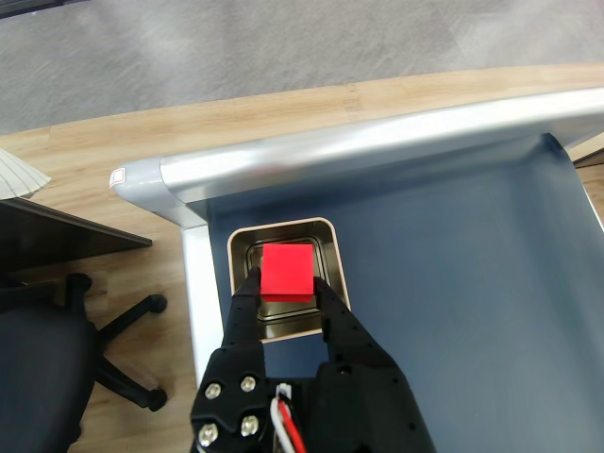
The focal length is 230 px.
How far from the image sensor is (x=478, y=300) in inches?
9.66

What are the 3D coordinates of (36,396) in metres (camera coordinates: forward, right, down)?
(0.513, -0.597, 0.393)

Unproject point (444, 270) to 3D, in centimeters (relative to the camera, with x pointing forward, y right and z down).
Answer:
(25.3, 16.3, 4.8)

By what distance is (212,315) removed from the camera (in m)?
0.23

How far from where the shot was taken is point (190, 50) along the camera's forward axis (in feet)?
4.50

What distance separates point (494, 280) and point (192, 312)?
322 millimetres

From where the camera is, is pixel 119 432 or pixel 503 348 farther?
pixel 119 432

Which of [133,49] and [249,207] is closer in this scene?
[249,207]

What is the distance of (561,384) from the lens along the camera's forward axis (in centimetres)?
22.5

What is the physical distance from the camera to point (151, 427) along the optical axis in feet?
2.95

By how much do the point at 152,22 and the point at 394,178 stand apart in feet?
6.40

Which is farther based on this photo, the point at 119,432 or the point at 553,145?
the point at 119,432

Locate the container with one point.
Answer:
(247,244)

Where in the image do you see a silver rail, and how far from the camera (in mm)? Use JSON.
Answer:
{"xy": [360, 145], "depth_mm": 190}

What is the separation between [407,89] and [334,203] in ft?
4.76

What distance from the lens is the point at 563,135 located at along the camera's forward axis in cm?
27.9

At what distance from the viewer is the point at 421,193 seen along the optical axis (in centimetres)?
27.6

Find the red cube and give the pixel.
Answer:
(286, 270)

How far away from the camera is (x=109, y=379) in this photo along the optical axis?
31.06 inches

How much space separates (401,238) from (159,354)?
3.708ft
